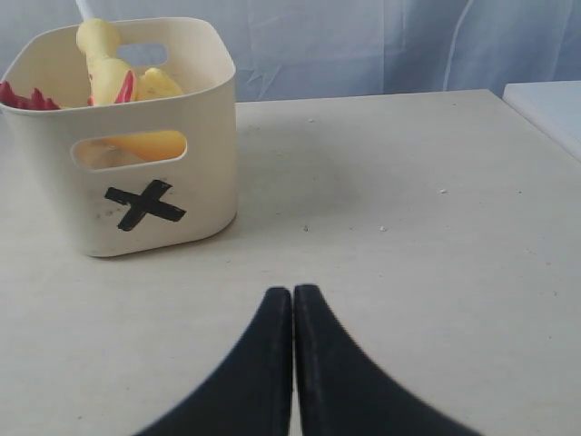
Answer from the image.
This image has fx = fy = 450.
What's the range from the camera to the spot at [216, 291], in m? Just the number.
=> 0.367
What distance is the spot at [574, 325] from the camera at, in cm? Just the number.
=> 33.4
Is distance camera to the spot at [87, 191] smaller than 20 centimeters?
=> no
